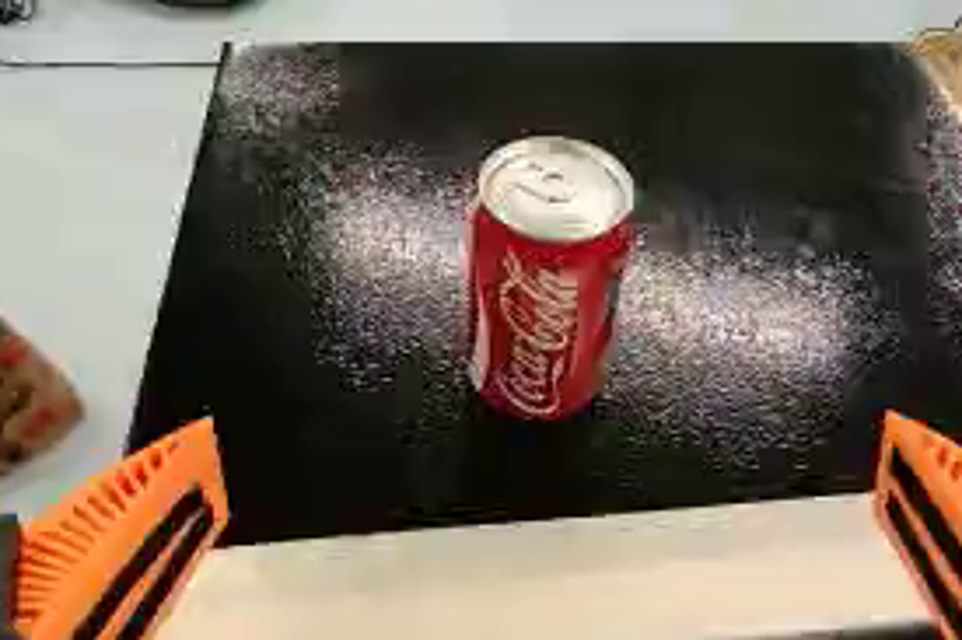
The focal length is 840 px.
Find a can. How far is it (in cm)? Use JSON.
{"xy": [515, 323], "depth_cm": 30.0}
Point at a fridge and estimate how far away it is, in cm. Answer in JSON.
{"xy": [334, 400], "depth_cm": 34.3}
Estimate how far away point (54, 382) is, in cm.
111.7
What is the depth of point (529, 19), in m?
2.14
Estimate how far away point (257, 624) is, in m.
0.27
